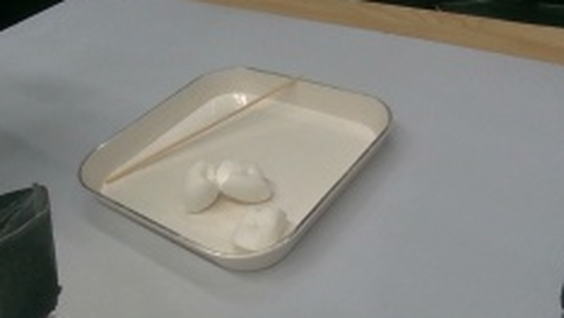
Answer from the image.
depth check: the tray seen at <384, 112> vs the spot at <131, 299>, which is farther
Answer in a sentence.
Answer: Comparing the spot at <131, 299> and the tray seen at <384, 112>, the more distant object is the tray seen at <384, 112>.
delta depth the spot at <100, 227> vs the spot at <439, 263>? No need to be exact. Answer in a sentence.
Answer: The camera's distance to the spot at <100, 227> is greater than its distance to the spot at <439, 263> by 48 mm.
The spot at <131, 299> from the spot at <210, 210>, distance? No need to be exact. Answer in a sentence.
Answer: Taking depth into account, the spot at <131, 299> and the spot at <210, 210> are 66 mm apart.
